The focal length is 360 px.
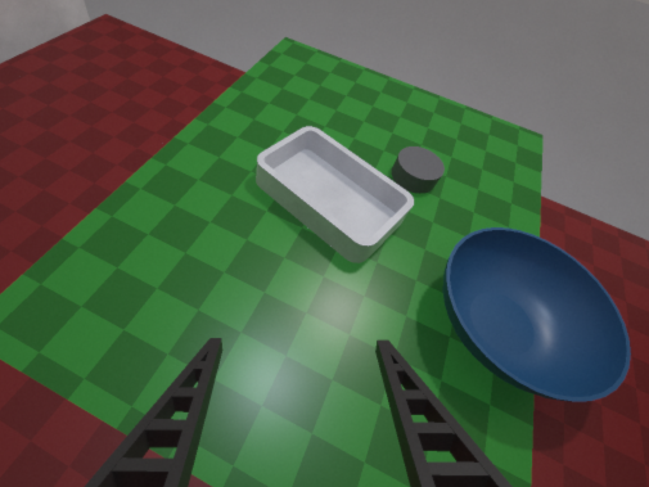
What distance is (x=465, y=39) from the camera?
93.06 inches

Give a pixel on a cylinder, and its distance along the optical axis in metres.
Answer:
[417,170], 0.422 metres

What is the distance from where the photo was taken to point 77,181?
34.2 cm

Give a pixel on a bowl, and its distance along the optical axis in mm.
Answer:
(535, 316), 365 mm

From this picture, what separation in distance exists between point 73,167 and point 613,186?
2120mm

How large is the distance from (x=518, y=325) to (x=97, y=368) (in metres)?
0.367

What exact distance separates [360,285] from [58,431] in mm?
260

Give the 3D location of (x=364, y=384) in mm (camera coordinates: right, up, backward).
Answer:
(30, -114, -297)

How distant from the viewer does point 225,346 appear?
0.288m

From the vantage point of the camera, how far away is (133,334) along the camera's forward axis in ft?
0.905

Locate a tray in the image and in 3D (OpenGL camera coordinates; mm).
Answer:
(334, 192), at (9, 59, -404)

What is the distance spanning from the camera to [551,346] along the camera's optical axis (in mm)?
348

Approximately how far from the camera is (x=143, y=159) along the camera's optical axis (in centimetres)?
37.5

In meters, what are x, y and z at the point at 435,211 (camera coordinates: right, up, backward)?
(0.125, 0.038, -0.424)

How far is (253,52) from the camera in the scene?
180.7cm

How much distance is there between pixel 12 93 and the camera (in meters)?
0.389

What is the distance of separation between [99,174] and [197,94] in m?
0.176
